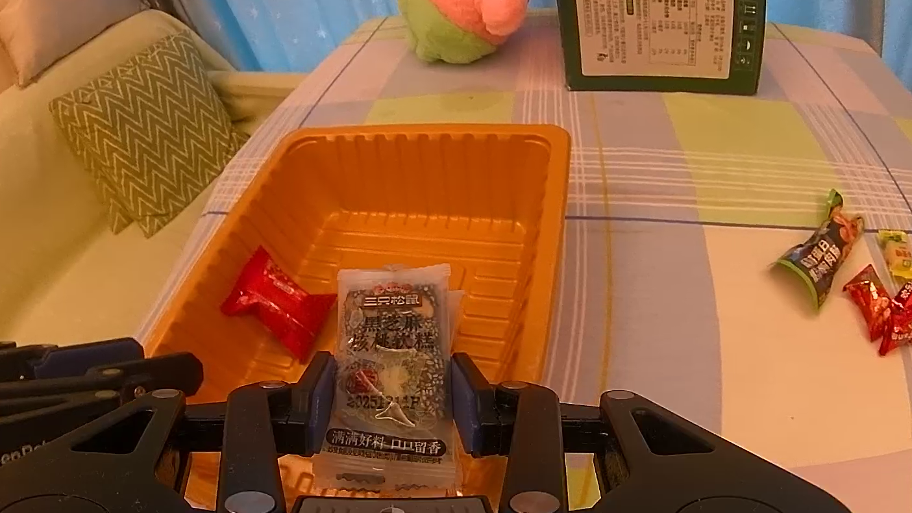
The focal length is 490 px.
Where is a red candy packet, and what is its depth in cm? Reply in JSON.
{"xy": [264, 291], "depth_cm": 29.5}
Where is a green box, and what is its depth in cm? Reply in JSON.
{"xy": [672, 13], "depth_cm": 34.3}
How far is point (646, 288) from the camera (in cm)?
27.3
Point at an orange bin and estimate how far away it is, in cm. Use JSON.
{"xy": [474, 200], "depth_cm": 34.3}
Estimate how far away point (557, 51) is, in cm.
49.5
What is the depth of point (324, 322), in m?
0.32
